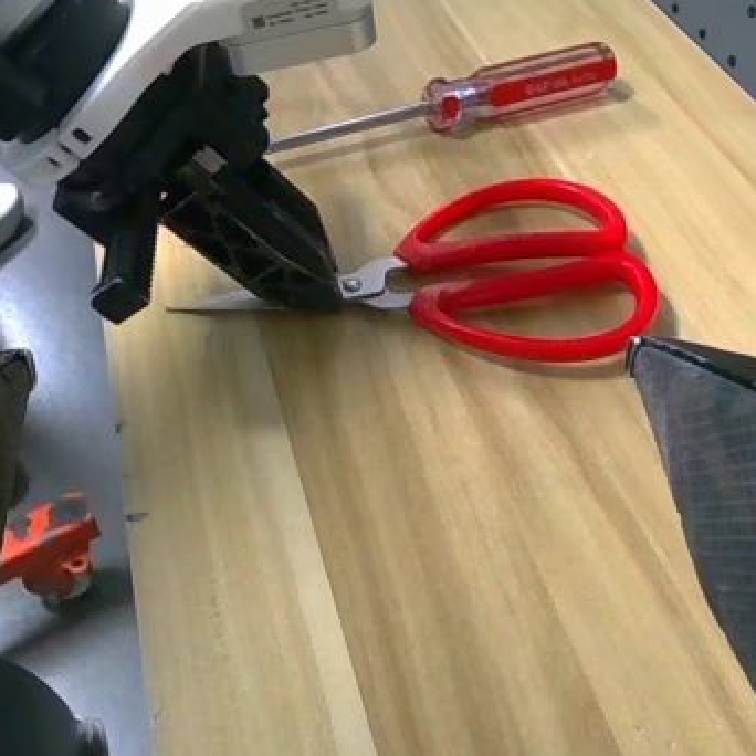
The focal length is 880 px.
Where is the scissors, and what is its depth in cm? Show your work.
Location: (604, 261)
Edges: (357, 270), (648, 270)
Size in the image = 648 - 357 = 291 px
True size ≈ 9.5 cm
Distance = focal length × true size / size in the image = 880 × 9.5 / 291 = 28.7 cm
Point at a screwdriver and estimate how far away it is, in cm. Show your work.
Location: (555, 78)
Edges: (435, 78), (448, 132)
Size in the image = √((448 - 435)² + (132 - 78)²) = 56 px
True size ≈ 2.3 cm
Distance = focal length × true size / size in the image = 880 × 2.3 / 56 = 36.1 cm
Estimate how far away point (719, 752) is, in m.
0.203
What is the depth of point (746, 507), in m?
0.080
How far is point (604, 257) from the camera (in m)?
0.289
